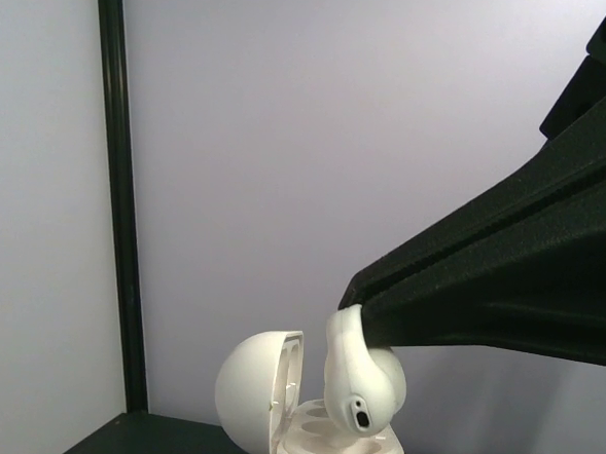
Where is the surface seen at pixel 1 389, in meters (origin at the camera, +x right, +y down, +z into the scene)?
(-0.424, 0.231, 0.655)

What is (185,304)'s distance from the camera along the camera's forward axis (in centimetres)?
83.4

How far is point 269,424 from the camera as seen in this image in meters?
0.099

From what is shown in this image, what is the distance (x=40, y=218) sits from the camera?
706 millimetres

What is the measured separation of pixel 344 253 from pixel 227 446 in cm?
37.0

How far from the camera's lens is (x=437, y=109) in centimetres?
65.4

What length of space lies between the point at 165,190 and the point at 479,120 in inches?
21.40

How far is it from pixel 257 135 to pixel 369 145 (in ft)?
0.620

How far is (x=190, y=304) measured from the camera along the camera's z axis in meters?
0.831

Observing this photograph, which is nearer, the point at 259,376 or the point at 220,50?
the point at 259,376

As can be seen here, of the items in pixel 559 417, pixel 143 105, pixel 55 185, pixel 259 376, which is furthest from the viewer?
pixel 143 105

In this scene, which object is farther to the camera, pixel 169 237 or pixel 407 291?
pixel 169 237

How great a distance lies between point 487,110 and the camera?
632mm

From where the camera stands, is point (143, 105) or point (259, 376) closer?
point (259, 376)

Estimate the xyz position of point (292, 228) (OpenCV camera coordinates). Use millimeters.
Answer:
(-16, 3, 748)

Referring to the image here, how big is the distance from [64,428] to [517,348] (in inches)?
33.39

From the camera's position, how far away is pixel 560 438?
2.108ft

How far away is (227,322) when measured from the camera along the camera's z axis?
80.6 centimetres

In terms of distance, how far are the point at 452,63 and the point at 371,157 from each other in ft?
0.589

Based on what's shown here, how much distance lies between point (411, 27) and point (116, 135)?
0.531 meters

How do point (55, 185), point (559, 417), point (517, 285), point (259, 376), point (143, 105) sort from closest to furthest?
point (517, 285) < point (259, 376) < point (559, 417) < point (55, 185) < point (143, 105)

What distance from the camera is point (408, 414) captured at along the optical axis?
71.1 centimetres

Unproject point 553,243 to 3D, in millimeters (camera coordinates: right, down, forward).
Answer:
(43, 3, 74)
